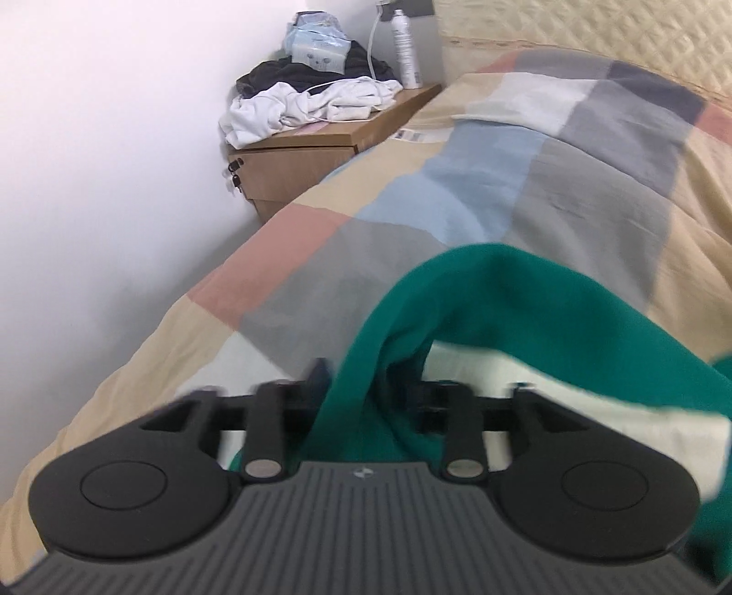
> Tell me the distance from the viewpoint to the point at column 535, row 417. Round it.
I'd say 8 cm.
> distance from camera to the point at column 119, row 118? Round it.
55 cm, roughly.
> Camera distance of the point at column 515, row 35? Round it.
It's about 54 cm away.
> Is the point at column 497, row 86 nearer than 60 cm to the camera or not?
yes
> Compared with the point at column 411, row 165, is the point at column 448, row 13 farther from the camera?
yes
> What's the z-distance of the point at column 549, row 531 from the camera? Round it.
It's roughly 4 cm from the lens.
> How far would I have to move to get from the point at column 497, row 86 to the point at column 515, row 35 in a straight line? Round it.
About 27 cm.
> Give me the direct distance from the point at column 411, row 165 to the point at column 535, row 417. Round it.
It's about 44 cm.
